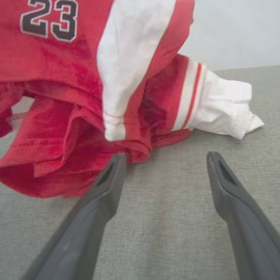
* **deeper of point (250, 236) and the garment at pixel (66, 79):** the garment at pixel (66, 79)
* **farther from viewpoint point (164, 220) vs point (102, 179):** point (164, 220)
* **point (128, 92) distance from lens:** 5.9 inches
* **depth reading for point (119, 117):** 6.2 inches
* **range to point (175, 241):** 6.0 inches
